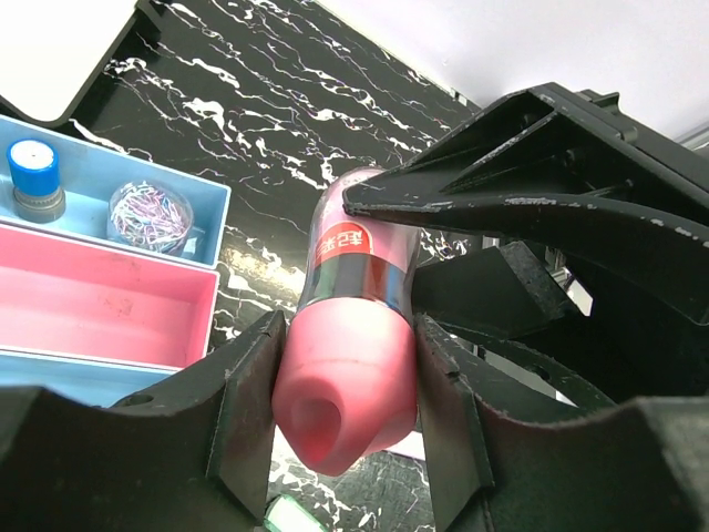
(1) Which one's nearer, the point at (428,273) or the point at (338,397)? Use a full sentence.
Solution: When the point at (428,273) and the point at (338,397) are compared by distance to the camera, the closer is the point at (338,397).
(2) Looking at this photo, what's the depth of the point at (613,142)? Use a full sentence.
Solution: Seen from the camera, the point at (613,142) lies at a depth of 11.9 centimeters.
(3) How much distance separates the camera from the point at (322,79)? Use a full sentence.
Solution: The depth of the point at (322,79) is 54.2 centimeters.
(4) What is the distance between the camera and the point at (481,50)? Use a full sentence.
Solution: In this image, the depth of the point at (481,50) is roughly 68.3 centimeters.
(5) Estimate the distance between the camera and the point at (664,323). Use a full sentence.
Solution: Seen from the camera, the point at (664,323) lies at a depth of 12.6 centimeters.
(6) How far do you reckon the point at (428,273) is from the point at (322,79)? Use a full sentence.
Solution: The distance of the point at (428,273) from the point at (322,79) is about 42.8 centimeters.
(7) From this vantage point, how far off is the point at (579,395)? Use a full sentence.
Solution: Measured from the camera, the point at (579,395) is 15.4 centimeters away.
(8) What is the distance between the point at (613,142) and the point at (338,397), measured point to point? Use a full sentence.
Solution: The distance of the point at (613,142) from the point at (338,397) is about 10.2 centimeters.
